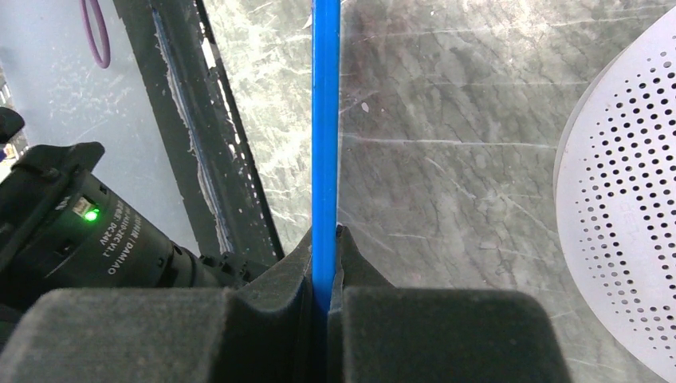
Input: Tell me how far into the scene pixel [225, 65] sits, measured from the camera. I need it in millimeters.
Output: 346 millimeters.
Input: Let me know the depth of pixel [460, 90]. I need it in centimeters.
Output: 24.1 centimeters.
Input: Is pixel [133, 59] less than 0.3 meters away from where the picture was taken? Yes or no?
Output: No.
